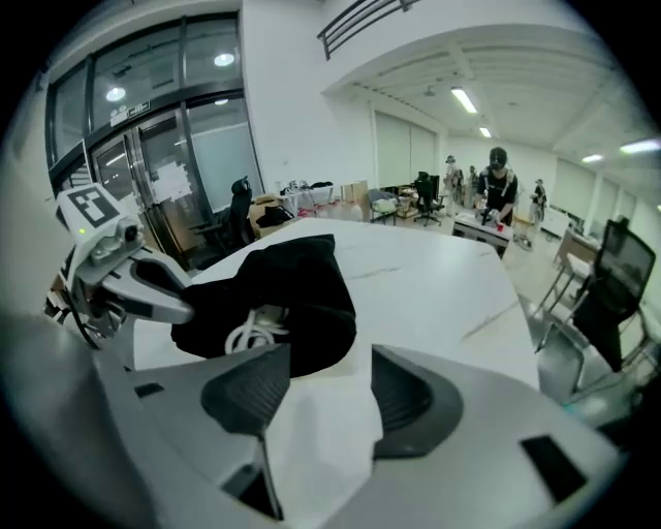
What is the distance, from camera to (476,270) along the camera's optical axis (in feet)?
0.87

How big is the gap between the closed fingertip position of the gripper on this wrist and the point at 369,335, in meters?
0.11

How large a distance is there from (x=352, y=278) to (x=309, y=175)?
256.8 cm

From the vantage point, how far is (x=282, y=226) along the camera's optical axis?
172.6 centimetres

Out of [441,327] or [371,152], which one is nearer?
[441,327]

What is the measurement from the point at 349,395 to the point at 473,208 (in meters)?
6.35

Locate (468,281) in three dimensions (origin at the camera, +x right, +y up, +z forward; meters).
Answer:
(0.263, -0.028, 0.245)

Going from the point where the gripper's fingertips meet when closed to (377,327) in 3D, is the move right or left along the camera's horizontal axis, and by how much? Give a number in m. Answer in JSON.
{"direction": "right", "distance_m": 0.070}

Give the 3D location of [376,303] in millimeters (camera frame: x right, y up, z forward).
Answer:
(70, -57, 238)

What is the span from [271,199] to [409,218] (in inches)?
125.45

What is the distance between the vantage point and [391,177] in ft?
11.48

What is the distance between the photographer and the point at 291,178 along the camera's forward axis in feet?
7.23

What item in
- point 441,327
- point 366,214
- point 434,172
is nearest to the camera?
point 441,327

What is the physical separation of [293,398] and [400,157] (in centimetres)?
474.4

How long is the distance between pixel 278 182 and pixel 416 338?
7.613ft

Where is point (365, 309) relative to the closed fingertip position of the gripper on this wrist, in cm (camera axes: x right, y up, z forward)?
(5.8, -1.2, 12.5)

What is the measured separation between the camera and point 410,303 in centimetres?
22.9

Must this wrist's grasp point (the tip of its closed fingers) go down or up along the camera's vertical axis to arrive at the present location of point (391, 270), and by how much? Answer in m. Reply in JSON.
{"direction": "up", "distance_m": 0.047}

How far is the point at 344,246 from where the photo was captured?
40.6 cm

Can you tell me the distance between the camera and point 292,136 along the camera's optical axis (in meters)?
1.91

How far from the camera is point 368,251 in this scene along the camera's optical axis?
0.37m

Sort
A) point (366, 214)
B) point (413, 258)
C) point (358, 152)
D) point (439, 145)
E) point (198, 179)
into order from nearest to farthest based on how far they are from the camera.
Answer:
point (413, 258)
point (198, 179)
point (358, 152)
point (366, 214)
point (439, 145)

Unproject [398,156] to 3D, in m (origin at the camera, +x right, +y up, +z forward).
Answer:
(1.683, 2.808, 3.311)

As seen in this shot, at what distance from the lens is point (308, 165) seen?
88.34 inches

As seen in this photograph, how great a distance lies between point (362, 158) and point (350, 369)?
11.288 ft

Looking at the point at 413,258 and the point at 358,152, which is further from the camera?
the point at 358,152

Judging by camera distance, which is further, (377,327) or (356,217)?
(356,217)
